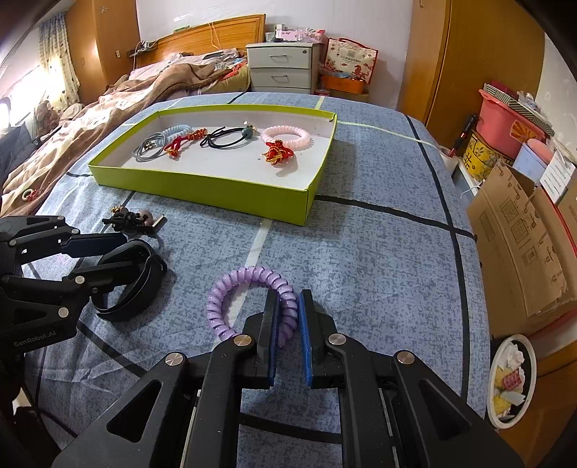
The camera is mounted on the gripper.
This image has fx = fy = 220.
In three-dimensional space, how far apart are the spot at (227, 263) and the spot at (296, 207)? No need to be exact.
59 millimeters.

Can you tell how far the spot at (246, 237) is from the camera? No need to be exact.
155 millimeters.

How far does the camera sit from the lime-green tray seen at (216, 190)? No need to be exact.
154 millimeters.

Camera-wise, the spot at (227, 263) or the spot at (198, 62), which is closer?
The spot at (227, 263).

What's the depth to the pink bead seen at (133, 220)? No need to be exact.
138 millimeters.

Relative to the camera, is the spot at (352, 242) nearer than the spot at (313, 99)? Write 1 for yes and 0 for no.
1

Let me know the depth of the spot at (189, 270). No need to be exact.
139 millimeters.

